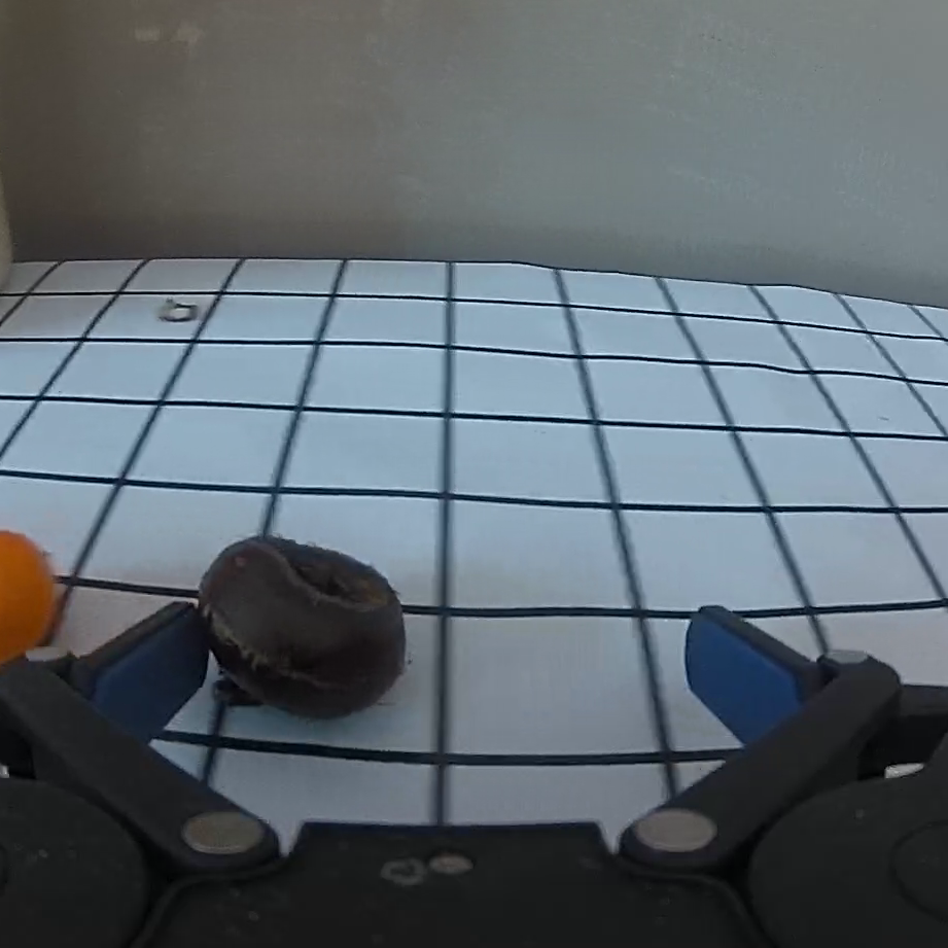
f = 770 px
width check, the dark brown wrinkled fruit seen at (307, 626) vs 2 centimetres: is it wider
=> Yes.
